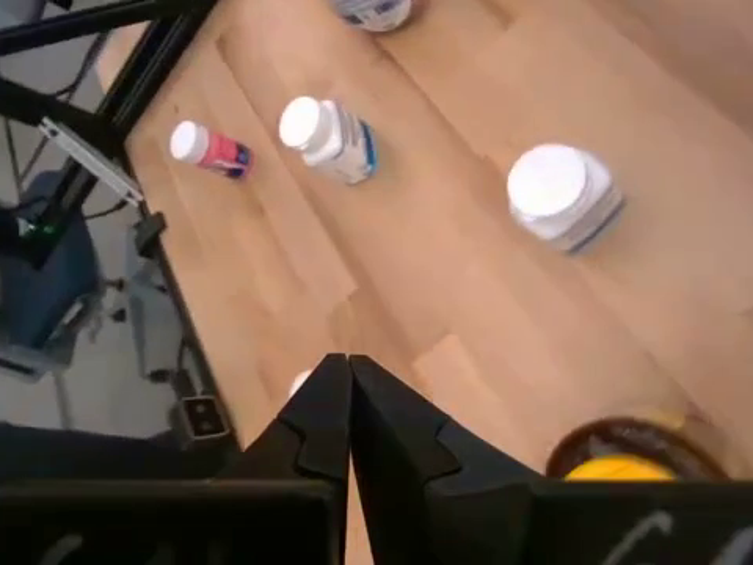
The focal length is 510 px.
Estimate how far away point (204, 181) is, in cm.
58.4
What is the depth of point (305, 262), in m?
0.474
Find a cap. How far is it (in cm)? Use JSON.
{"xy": [546, 182], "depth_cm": 26.4}
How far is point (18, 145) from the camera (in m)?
3.189
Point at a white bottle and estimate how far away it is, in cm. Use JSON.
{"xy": [323, 131], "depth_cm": 38.0}
